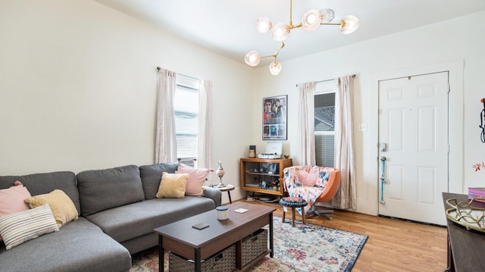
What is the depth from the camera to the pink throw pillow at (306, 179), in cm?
403.5
